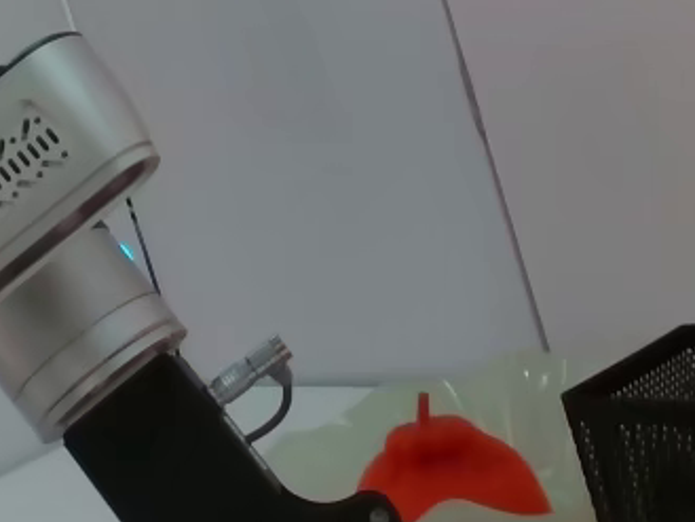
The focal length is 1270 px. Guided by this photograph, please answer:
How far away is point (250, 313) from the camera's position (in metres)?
1.039

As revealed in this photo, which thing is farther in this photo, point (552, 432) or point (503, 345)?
point (503, 345)

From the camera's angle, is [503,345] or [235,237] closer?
[503,345]

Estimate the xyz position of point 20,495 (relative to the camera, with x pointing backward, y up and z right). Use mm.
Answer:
(-934, -172, -240)

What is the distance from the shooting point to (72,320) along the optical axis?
35.8cm

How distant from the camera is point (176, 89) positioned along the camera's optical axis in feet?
3.318

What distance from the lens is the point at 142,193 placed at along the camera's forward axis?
108.8cm

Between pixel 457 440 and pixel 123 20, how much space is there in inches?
22.89

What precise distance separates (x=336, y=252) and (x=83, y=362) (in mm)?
590

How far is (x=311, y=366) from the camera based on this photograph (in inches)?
39.65

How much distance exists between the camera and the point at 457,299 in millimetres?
877

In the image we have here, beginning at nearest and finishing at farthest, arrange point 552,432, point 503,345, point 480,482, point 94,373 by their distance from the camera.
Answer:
1. point 94,373
2. point 480,482
3. point 552,432
4. point 503,345

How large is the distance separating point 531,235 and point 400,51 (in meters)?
0.147

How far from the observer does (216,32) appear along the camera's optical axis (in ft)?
3.140

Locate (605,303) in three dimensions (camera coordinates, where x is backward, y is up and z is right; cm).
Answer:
(-79.4, -2.5, 15.4)

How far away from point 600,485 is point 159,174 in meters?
0.688

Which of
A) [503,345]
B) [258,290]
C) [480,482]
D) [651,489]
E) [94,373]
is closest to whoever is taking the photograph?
[94,373]

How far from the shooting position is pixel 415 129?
85.2 centimetres

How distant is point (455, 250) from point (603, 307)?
4.40 inches

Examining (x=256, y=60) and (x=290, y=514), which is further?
(x=256, y=60)

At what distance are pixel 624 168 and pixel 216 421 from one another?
1.442 feet

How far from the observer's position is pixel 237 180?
39.19 inches

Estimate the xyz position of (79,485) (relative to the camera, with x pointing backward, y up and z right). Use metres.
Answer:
(-0.917, -0.161, -0.193)
